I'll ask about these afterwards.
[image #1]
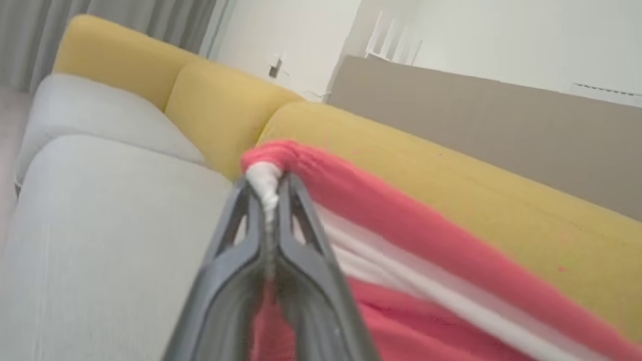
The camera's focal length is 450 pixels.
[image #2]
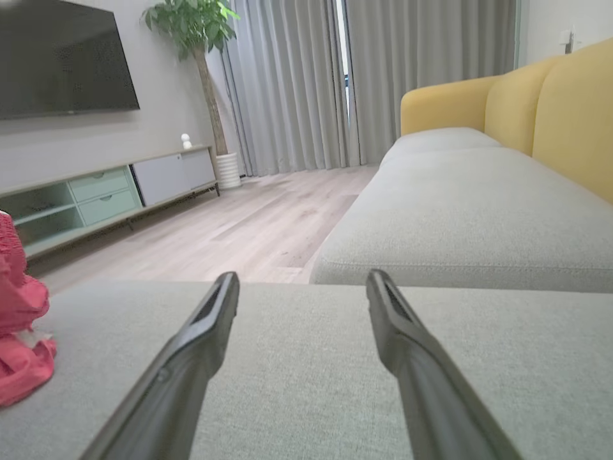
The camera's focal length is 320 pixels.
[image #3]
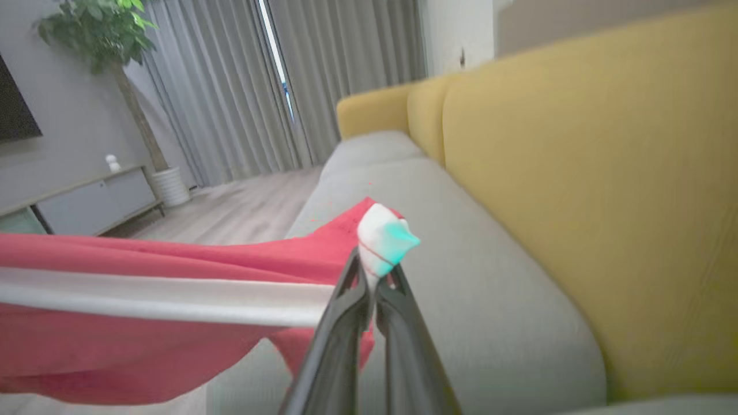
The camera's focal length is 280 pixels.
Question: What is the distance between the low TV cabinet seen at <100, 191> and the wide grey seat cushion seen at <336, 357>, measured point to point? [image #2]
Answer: 221cm

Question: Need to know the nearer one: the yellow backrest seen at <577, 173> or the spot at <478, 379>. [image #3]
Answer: the spot at <478, 379>

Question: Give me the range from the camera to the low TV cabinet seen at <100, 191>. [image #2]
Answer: 198cm

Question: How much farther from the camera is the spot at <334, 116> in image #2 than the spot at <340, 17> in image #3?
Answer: 75cm

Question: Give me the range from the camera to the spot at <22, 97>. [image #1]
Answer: 256cm

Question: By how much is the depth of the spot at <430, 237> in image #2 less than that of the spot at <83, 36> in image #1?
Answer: 159cm

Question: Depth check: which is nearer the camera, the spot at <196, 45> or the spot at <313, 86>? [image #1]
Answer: the spot at <313, 86>

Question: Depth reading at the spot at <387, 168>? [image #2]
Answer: 121cm

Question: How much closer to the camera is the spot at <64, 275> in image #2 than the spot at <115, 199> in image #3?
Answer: 39cm

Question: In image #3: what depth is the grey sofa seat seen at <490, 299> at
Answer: 41cm

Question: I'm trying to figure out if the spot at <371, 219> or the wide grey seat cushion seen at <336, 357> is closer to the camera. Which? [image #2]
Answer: the wide grey seat cushion seen at <336, 357>

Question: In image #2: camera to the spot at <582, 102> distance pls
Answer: 85cm

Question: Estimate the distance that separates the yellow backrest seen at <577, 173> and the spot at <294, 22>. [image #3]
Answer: 331cm

